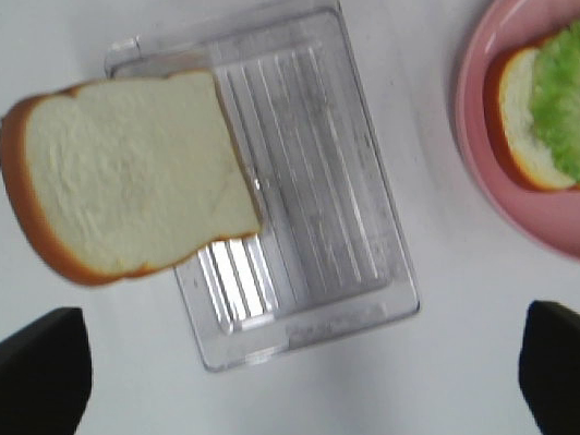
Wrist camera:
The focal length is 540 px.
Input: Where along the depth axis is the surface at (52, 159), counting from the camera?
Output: The surface at (52, 159) appears at a camera distance of 23.5 centimeters.
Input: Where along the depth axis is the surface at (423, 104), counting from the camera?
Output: The surface at (423, 104) appears at a camera distance of 34.9 centimeters.
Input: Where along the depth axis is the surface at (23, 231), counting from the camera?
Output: The surface at (23, 231) appears at a camera distance of 23.6 centimeters.
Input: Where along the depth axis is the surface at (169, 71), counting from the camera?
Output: The surface at (169, 71) appears at a camera distance of 34.2 centimeters.
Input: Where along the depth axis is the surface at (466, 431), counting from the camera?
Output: The surface at (466, 431) appears at a camera distance of 36.8 centimeters.
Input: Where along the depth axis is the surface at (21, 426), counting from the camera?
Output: The surface at (21, 426) appears at a camera distance of 9.6 centimeters.
